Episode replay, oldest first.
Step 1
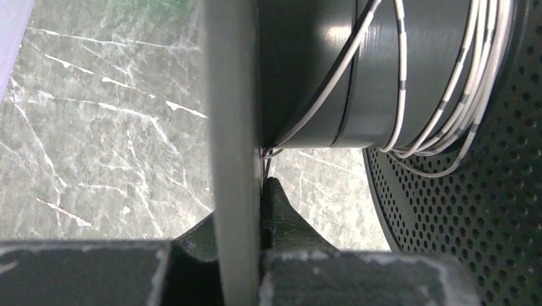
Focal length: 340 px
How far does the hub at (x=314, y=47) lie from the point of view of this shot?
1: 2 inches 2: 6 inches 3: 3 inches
3

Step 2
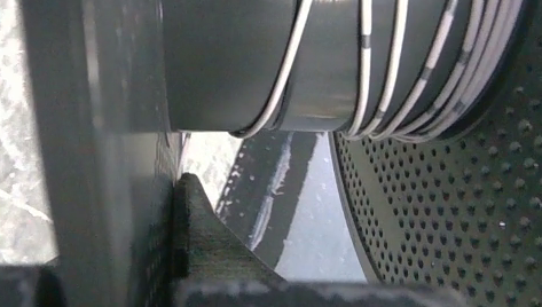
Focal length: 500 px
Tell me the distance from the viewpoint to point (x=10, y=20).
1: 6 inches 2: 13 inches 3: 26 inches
2

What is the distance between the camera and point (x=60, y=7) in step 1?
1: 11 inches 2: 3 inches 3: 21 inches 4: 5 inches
3

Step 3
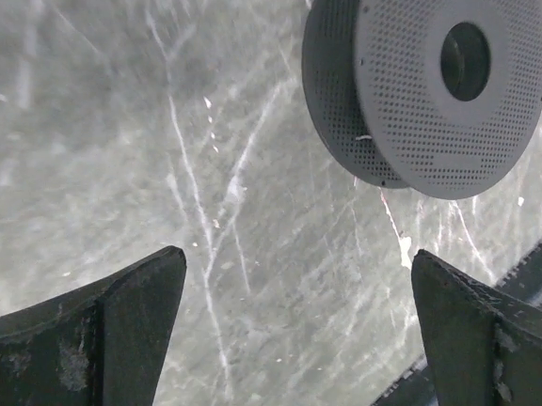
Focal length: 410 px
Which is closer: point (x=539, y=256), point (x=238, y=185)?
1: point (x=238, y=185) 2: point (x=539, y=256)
1

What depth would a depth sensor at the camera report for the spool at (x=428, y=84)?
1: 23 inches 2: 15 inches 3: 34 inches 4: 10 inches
4

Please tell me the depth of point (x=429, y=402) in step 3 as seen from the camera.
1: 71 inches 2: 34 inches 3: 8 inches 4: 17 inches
4

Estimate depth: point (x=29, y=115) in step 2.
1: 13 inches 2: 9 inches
1

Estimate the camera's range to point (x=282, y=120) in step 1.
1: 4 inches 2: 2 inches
1

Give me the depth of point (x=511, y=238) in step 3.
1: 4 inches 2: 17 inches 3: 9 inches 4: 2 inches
2

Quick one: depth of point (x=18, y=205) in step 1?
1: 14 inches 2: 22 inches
2

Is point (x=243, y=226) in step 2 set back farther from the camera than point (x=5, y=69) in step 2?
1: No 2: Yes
2

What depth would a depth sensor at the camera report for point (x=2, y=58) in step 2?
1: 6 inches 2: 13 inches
2

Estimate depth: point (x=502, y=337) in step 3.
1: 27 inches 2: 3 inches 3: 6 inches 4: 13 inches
2

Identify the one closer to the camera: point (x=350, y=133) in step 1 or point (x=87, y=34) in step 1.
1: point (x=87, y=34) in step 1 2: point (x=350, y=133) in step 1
2

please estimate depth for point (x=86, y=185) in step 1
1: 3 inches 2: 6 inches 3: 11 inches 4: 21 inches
4

